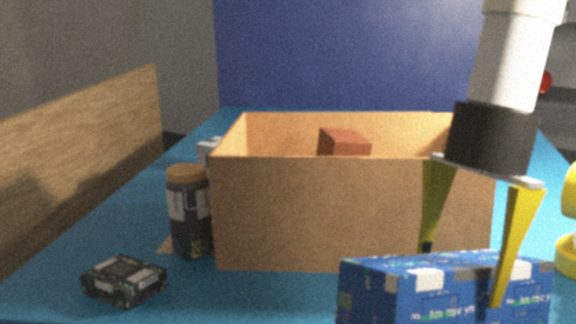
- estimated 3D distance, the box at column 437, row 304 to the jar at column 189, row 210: 46.6 centimetres
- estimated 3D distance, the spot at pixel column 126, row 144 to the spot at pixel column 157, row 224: 75.2 centimetres
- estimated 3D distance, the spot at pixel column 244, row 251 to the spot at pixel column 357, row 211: 17.0 centimetres
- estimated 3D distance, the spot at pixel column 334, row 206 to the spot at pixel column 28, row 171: 75.9 centimetres
